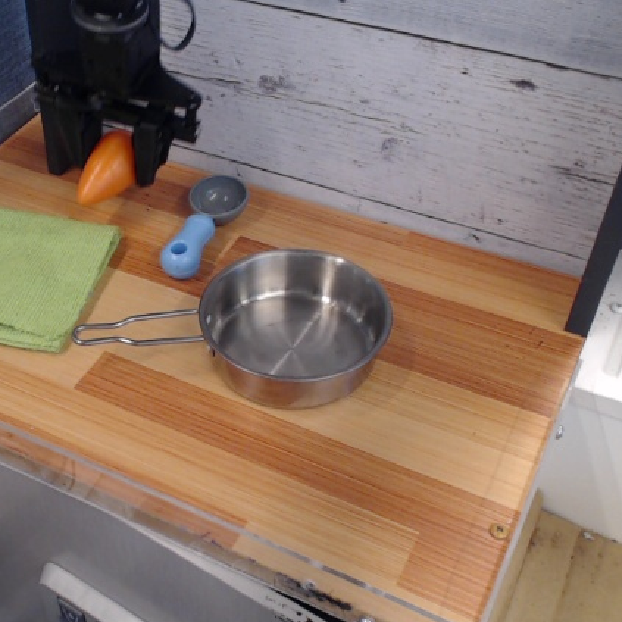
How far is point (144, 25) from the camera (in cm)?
46.6
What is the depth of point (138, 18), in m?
0.467
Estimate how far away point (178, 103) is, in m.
0.498
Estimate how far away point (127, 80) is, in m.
0.490
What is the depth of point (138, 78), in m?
0.500
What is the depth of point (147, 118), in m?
0.516
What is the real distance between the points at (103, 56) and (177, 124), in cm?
5.8
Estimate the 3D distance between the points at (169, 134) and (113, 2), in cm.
8.7
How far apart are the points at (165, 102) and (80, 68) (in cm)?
5.6
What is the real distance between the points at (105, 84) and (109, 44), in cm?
2.7
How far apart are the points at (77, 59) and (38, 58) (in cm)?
2.2
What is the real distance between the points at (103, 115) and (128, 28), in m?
0.073
